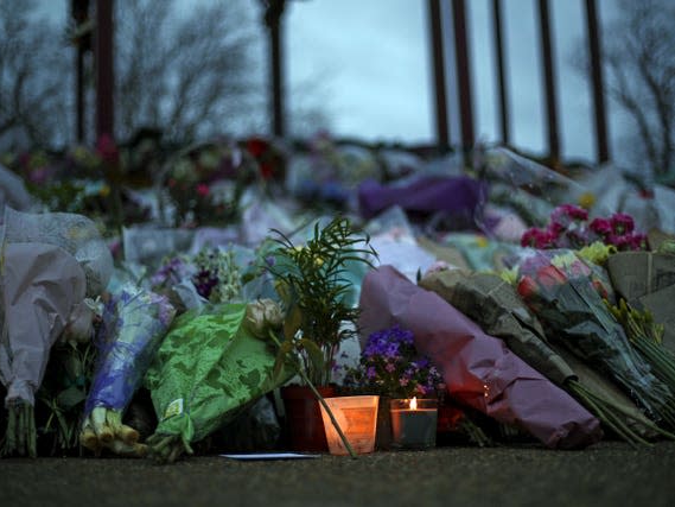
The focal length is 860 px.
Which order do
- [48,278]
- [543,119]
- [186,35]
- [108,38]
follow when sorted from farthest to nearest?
[186,35]
[543,119]
[108,38]
[48,278]

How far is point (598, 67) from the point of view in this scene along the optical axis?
21.8ft

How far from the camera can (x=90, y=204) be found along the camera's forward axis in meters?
4.06

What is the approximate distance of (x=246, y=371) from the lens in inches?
79.9

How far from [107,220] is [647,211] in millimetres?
2271

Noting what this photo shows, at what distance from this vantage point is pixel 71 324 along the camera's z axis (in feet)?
6.66

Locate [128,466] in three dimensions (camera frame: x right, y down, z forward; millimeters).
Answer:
(-419, 427, 1722)

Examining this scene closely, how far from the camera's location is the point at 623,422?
6.70 feet

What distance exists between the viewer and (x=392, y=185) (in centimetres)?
469

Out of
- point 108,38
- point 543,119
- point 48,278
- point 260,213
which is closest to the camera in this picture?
point 48,278

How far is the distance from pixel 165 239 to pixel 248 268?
28.4 inches

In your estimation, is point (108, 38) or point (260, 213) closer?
point (260, 213)

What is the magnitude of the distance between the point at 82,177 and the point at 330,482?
3752 mm

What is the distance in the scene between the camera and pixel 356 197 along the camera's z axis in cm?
489

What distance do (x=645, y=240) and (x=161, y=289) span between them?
161 centimetres

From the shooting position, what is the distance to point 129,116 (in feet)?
30.0

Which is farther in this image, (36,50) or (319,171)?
(36,50)

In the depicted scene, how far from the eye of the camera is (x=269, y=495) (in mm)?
1272

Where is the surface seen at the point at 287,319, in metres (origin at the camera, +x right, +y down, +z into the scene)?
(-0.11, 0.15, 1.92)

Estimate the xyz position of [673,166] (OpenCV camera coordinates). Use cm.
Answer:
(234, -60, 597)

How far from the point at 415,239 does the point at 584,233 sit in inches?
35.3

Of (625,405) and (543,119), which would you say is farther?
(543,119)

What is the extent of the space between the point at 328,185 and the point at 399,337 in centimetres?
314
